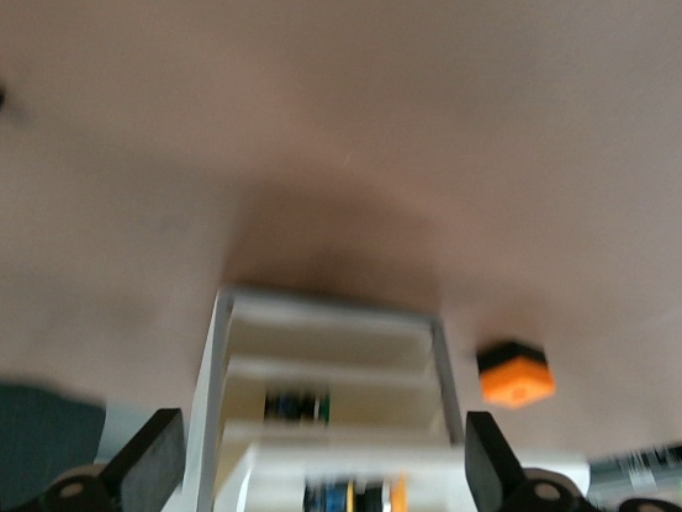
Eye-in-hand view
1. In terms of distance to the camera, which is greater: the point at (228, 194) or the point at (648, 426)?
Depth comparison of the point at (228, 194) and the point at (648, 426): the farther is the point at (648, 426).
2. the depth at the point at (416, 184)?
Seen from the camera, the point at (416, 184) lies at a depth of 16.4 inches.
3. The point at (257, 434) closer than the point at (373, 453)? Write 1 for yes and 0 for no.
0
